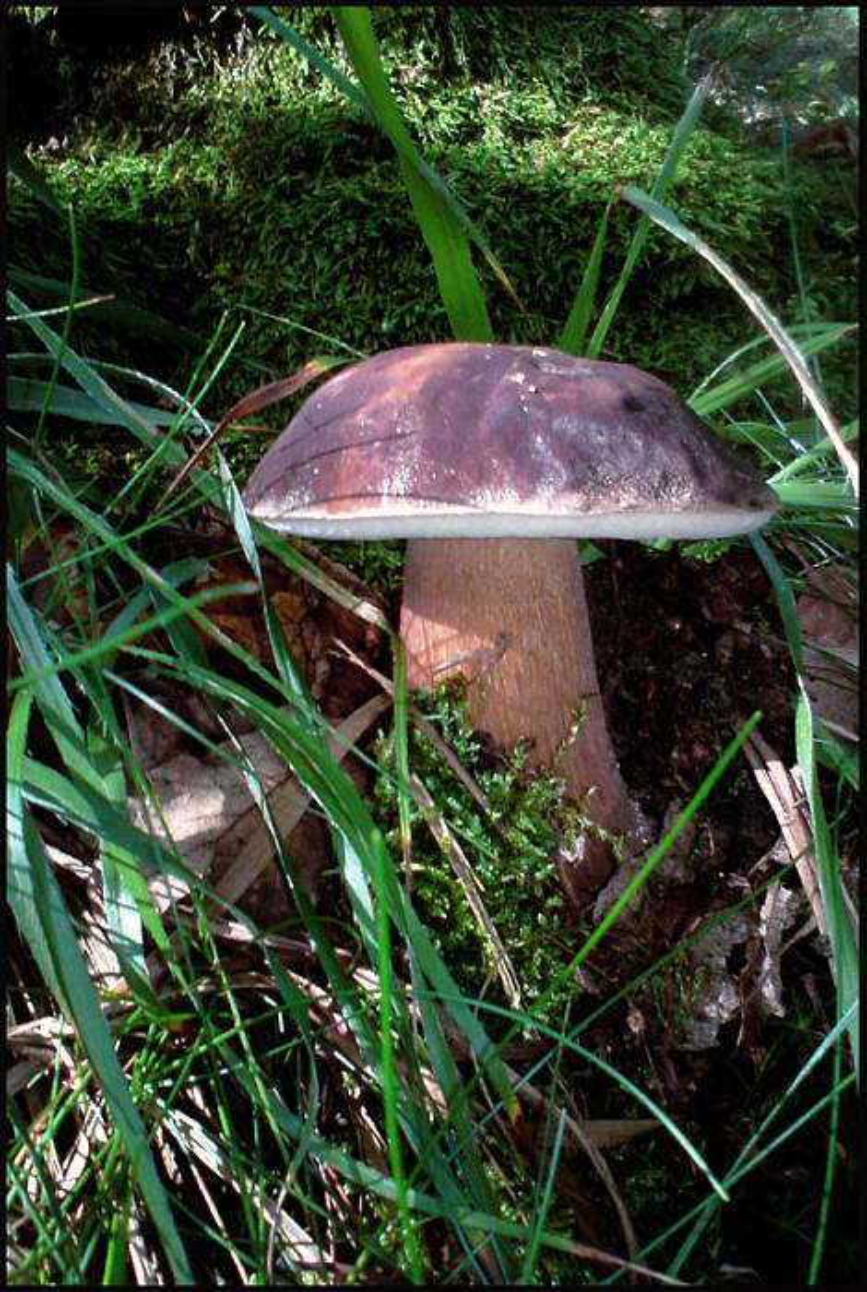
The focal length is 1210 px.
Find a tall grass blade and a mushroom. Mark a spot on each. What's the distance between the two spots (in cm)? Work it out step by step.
Tall grass blade: pixel (816, 803), depth ≈ 23.6 cm
Mushroom: pixel (506, 519), depth ≈ 22.9 cm
Gap across the image ≈ 8.2 cm
Depth gap = 23.6 − 22.9 = 0.7 cm
Total distance = √(gap across the image² + depth gap²) = √(8.2² + 0.7²) = 8.2 cm
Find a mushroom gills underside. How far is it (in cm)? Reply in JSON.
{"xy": [517, 523], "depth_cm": 23.2}
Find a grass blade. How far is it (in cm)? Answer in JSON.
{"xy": [74, 986], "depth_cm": 20.0}
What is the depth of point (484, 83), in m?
0.368
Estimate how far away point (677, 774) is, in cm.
29.4
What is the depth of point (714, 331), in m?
0.357
